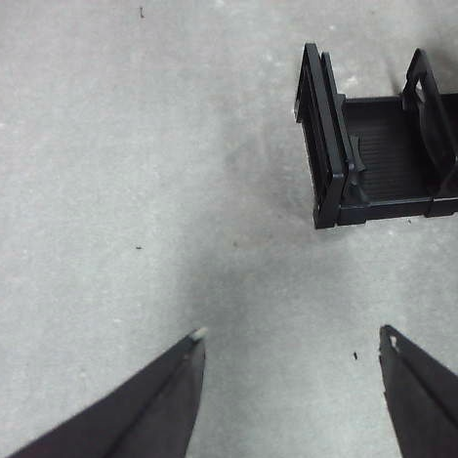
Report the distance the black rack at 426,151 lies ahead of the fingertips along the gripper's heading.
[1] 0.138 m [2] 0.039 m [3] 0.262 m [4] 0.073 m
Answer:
3
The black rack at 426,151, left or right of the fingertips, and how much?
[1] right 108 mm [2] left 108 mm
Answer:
1
